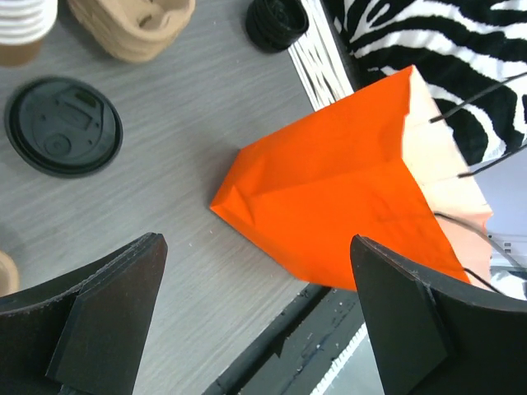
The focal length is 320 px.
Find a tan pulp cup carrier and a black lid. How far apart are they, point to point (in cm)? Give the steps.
Tan pulp cup carrier: at (134, 29), depth ~ 31.4 cm
Black lid: at (62, 125), depth ~ 26.7 cm
Difference across the image ~ 11.3 cm
Depth difference = 31.4 - 26.7 = 4.7 cm
Total distance = sqrt(difference across the image**2 + depth difference**2) = sqrt(11.3**2 + 4.7**2) = 12.2 cm
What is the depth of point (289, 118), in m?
0.556
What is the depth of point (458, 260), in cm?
29.5
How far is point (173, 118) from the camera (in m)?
0.434
